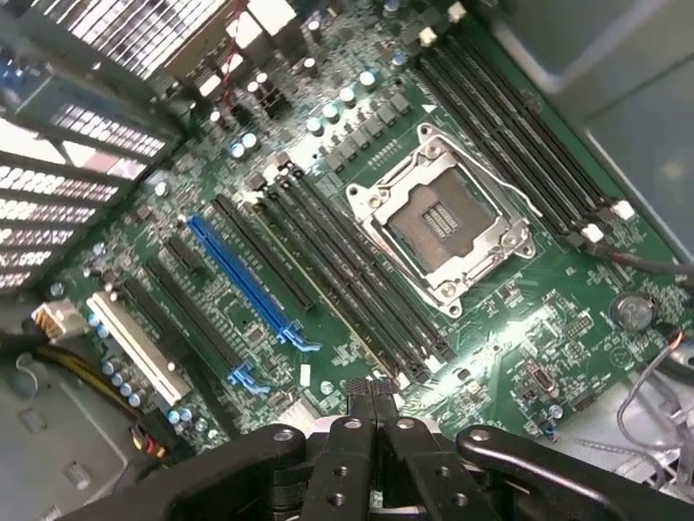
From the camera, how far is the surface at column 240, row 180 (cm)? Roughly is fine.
27 centimeters.
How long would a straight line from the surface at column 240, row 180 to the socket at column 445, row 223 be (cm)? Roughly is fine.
13 centimeters.
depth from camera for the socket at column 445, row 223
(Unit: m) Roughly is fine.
0.26 meters.
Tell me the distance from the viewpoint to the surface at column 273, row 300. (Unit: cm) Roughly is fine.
27 centimeters.
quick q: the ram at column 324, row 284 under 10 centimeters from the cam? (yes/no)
No.
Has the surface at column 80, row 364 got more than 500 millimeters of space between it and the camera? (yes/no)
No.
